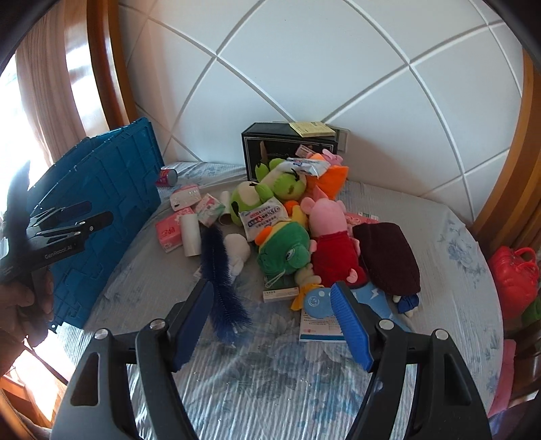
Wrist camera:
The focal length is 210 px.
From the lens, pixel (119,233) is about 43.6 cm away.
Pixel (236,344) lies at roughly 35.2 cm from the camera.
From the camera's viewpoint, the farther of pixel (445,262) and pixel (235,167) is pixel (235,167).
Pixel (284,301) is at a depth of 41.2 cm.
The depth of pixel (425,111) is 42.5 cm.
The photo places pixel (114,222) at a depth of 41.4 cm.
